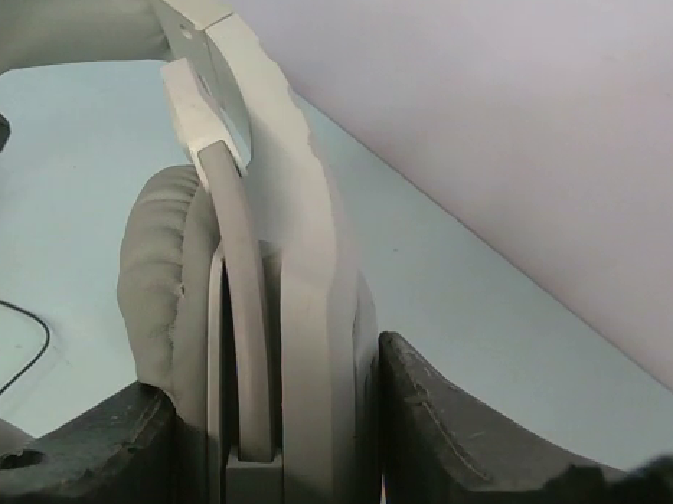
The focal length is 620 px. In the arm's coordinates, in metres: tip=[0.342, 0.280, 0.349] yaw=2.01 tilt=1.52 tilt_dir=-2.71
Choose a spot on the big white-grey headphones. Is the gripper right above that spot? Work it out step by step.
Big white-grey headphones: at (245, 297)
Going straight down, the gripper lands at: (291, 344)
Error right in the picture ≈ -0.016 m
Error up in the picture ≈ -0.017 m, ignoring height (the point only appears above the landing spot because of the viewpoint)
Picture right, in the arm's axes = (cos(yaw), sin(yaw)) = (cos(2.01), sin(2.01)) = (-0.425, 0.905)
Picture up, in the arm's axes = (-sin(yaw), cos(yaw)) = (-0.905, -0.425)
Move = error right · picture right + error up · picture up = -0.016 · (-0.425, 0.905) + (-0.017) · (-0.905, -0.425) = (0.022, -0.007) m
Target = tip + move = (0.342, 0.280) + (0.022, -0.007) = (0.364, 0.273) m
Length of the move = √(0.022² + (-0.007)²) = 0.023 m
Lined up (within 0.02 m)? 0.023 ≥ 0.02, so no
